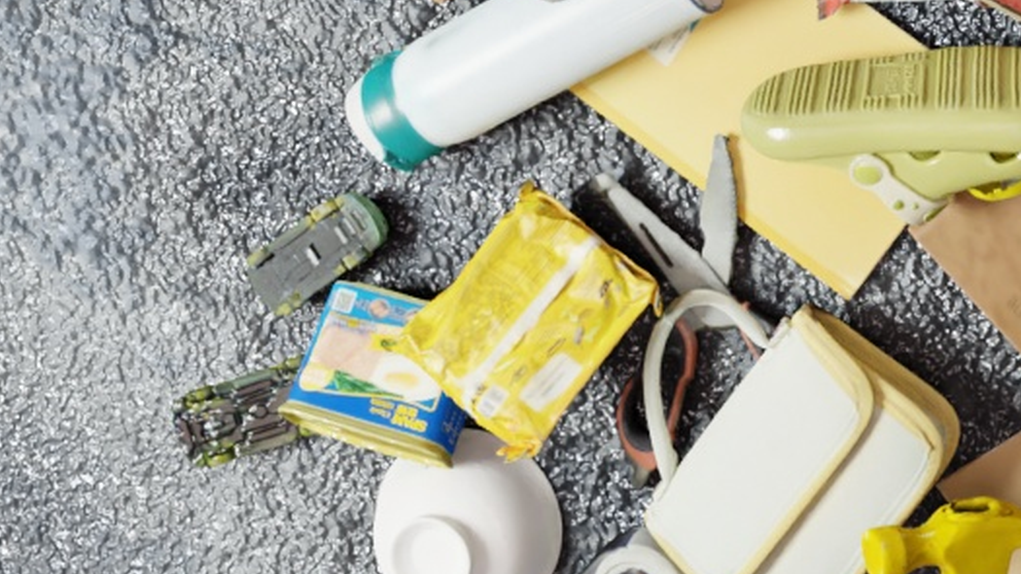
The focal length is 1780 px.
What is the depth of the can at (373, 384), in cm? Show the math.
Endpoints: (297, 368), (466, 417)
Physical span: about 10.2 cm
Span in pixels = sqrt((466 - 297)^2 + (417 - 368)^2) = 176 px
Depth = focal length * physical span / span in pixels = 1780 * 10.2 / 176 = 103.2 cm
